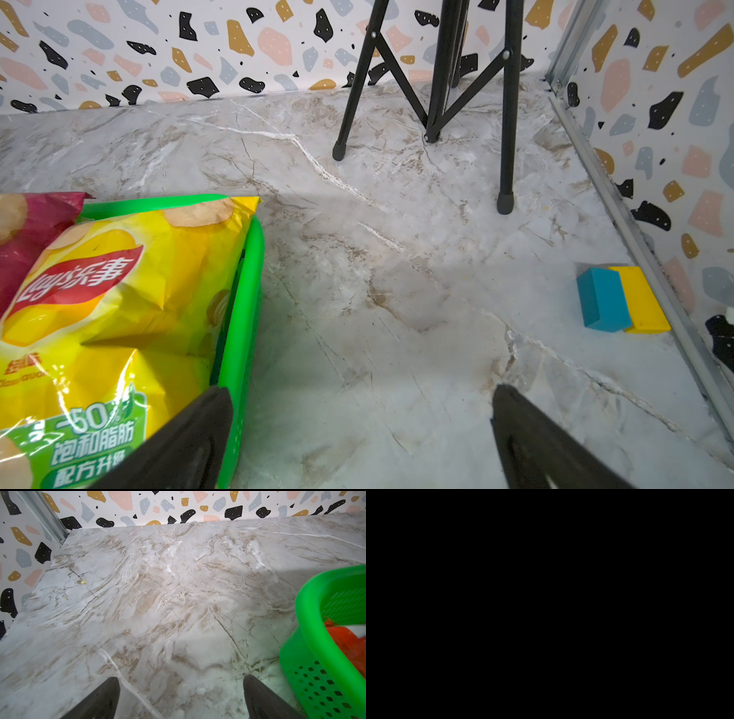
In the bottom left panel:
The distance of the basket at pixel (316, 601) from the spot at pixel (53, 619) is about 33.7 centimetres.
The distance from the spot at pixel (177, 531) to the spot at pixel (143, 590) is 21.0 centimetres.
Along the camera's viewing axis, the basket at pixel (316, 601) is 10.8 centimetres out.
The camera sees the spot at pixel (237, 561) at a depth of 28.5 centimetres.
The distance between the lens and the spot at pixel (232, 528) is 36.0 centimetres.
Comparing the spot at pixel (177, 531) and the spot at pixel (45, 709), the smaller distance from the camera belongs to the spot at pixel (45, 709).
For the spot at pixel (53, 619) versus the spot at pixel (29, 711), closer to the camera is the spot at pixel (29, 711).
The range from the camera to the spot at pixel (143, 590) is 23.8 centimetres.
